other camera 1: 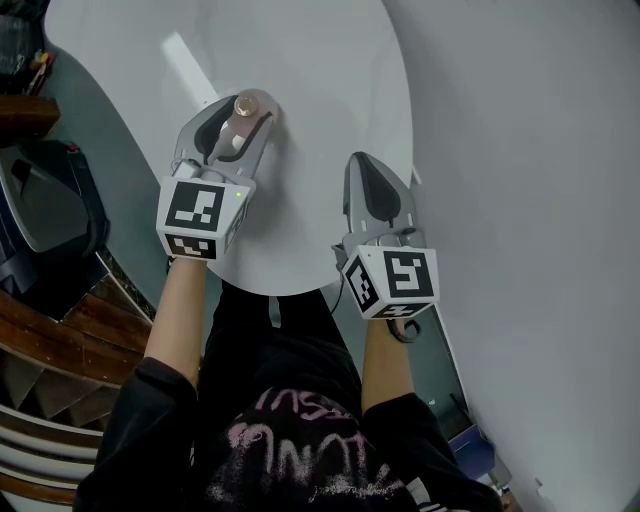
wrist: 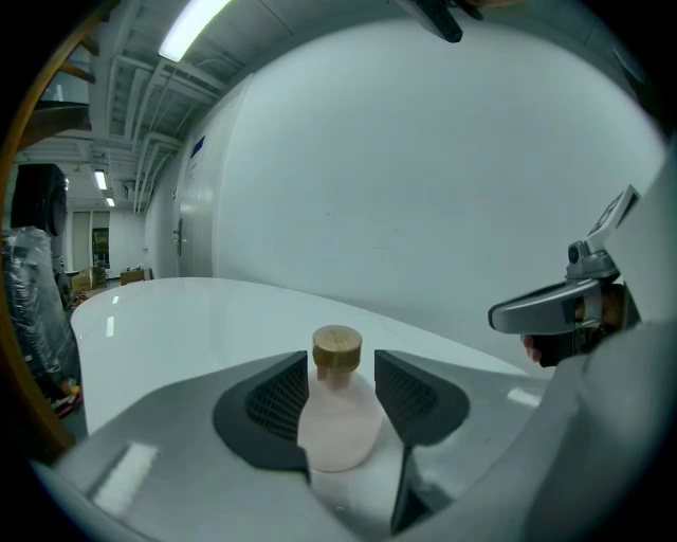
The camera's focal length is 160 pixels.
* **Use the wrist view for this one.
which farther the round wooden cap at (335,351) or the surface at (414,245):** surface at (414,245)
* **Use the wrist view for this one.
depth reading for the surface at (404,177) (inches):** 14
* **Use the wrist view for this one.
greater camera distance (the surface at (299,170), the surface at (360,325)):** surface at (299,170)
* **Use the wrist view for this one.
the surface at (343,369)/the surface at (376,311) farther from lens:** surface at (376,311)
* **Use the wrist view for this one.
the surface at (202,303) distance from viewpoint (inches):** 13
